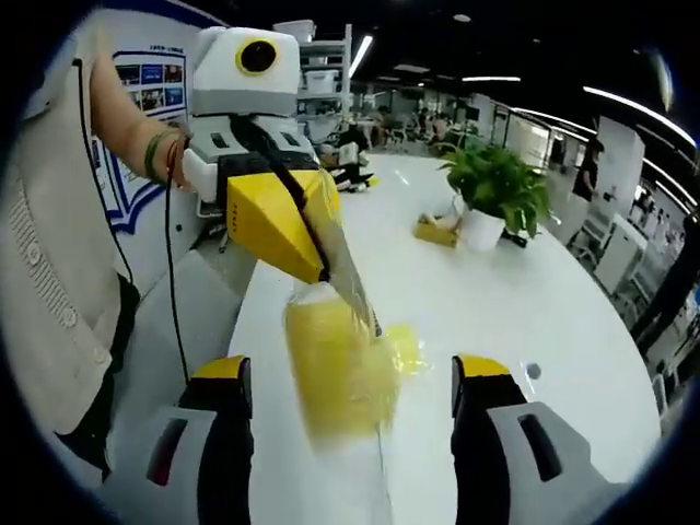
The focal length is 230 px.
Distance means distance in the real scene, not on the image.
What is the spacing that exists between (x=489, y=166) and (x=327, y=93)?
1851 millimetres

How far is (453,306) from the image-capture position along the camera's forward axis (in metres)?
0.472

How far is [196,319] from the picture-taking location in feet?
1.145

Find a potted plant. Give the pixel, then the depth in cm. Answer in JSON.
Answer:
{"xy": [498, 186], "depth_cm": 49.9}

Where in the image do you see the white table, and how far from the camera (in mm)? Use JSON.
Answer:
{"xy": [525, 295], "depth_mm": 488}

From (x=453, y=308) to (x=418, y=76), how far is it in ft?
19.590

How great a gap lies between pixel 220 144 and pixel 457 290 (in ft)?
1.792

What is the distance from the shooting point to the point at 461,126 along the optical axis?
4.555 m

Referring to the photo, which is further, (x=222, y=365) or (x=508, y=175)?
(x=508, y=175)

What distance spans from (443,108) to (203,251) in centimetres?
576.1

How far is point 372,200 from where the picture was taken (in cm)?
90.2

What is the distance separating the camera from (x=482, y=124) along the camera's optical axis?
14.318ft

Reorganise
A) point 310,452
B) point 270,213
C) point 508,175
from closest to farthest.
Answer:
point 270,213 < point 310,452 < point 508,175

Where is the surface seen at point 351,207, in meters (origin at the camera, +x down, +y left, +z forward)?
(-0.191, -0.001, 0.849)

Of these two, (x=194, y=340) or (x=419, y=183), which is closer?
(x=194, y=340)

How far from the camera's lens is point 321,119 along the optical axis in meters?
2.028

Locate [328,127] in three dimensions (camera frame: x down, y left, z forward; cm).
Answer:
(-128.2, 22.3, 200.0)

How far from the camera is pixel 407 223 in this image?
0.763 metres

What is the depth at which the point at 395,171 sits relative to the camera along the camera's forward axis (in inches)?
50.31
